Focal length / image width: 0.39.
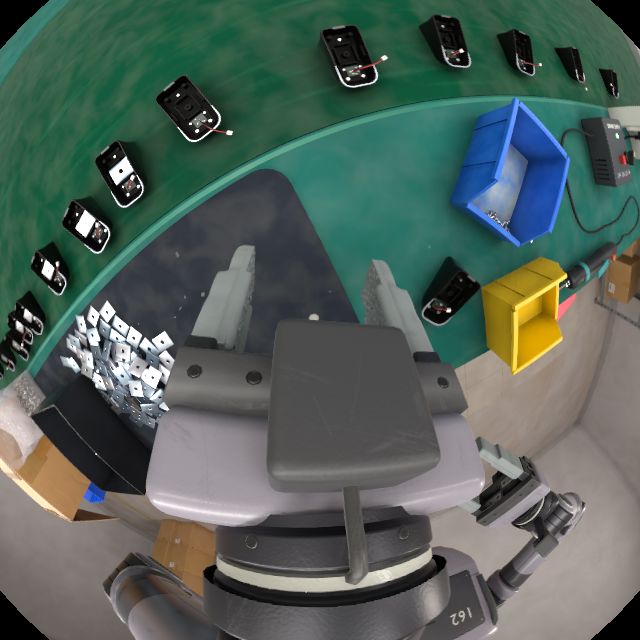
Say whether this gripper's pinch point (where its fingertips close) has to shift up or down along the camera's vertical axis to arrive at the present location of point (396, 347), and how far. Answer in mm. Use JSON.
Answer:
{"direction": "down", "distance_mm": 37}

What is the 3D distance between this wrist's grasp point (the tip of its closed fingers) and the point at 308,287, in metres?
0.10

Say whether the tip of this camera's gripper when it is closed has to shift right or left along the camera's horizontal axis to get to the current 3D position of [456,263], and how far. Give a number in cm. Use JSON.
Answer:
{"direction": "right", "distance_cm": 15.1}

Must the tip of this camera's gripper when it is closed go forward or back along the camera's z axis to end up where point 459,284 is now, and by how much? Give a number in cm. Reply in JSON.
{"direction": "forward", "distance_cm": 9.1}

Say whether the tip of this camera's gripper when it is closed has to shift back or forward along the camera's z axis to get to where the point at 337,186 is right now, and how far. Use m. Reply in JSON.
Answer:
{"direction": "forward", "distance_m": 0.062}

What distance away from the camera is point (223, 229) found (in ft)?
0.73

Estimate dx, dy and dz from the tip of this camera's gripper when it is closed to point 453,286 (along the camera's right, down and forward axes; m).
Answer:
(0.152, -0.006, 0.094)

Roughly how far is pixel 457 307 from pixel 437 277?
41 mm

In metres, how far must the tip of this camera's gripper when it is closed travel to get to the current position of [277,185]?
0.12

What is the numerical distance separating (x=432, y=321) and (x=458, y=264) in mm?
70

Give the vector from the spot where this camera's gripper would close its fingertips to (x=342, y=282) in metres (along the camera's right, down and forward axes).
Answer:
(0.028, -0.008, 0.102)

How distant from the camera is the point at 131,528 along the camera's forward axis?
2.42 metres

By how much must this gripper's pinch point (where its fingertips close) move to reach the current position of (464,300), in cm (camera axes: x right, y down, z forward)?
(16.3, 1.0, 8.9)

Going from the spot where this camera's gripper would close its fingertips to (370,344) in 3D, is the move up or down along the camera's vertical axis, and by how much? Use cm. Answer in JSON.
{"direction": "down", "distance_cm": 3.6}

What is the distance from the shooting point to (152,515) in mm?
2091

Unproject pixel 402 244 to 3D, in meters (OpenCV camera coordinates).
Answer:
(0.085, -0.078, 0.244)

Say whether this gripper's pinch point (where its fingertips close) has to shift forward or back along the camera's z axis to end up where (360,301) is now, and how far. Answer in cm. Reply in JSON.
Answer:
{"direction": "forward", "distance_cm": 11.2}

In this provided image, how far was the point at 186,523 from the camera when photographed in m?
2.05

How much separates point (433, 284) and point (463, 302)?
4.0 cm

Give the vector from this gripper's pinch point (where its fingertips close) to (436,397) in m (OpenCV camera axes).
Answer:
(0.042, 0.056, -0.083)
